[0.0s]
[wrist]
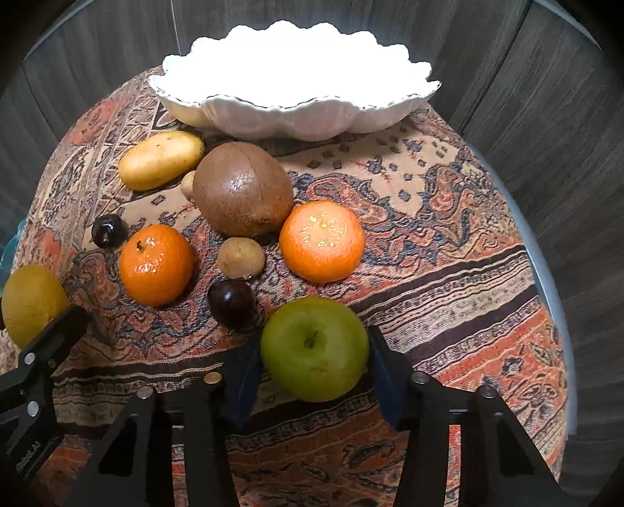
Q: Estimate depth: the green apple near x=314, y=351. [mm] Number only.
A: 89
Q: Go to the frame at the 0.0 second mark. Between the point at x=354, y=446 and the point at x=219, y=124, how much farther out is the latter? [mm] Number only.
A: 26
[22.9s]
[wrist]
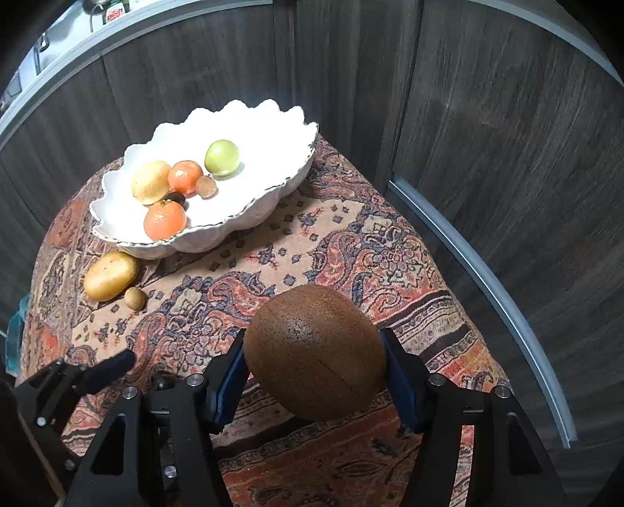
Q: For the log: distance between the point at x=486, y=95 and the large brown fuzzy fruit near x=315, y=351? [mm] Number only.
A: 289
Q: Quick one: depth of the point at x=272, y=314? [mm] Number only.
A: 88
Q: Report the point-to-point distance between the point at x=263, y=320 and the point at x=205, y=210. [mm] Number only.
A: 209
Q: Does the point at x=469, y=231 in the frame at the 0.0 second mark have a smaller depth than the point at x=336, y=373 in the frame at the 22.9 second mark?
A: nope
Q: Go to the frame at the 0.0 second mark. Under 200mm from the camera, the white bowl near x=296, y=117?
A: yep
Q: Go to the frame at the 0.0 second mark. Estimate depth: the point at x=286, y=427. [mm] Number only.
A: 109
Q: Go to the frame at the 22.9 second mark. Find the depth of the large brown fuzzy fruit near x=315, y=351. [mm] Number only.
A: 80
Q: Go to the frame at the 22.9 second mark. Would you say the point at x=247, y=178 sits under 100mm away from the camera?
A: nope
